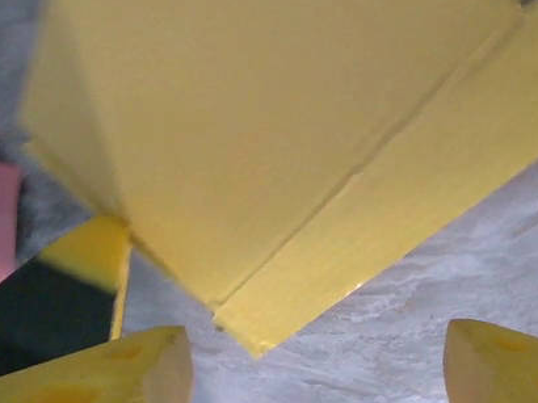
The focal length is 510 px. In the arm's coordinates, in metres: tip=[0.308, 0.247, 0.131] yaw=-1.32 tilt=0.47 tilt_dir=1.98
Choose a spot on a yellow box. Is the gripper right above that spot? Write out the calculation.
Yellow box: at (294, 67)
Spot straight below the gripper: (424, 168)
Error right in the image ≈ -0.041 m
Error up in the image ≈ 0.024 m
Image right, in the arm's axes = (cos(yaw), sin(yaw)) = (cos(-1.32), sin(-1.32)) = (0.248, -0.969)
Image up, in the arm's axes = (-sin(yaw), cos(yaw)) = (0.969, 0.248)
Move = error right × image right + error up × image up = -0.041 × (0.248, -0.969) + 0.024 × (0.969, 0.248) = (0.013, 0.046) m
New position = tip + move = (0.308, 0.247) + (0.013, 0.046) = (0.321, 0.293) m
Distance to move = √(0.013² + 0.046²) = 0.048 m
Lined up (within 0.02 m)? 0.048 ≥ 0.02, so no
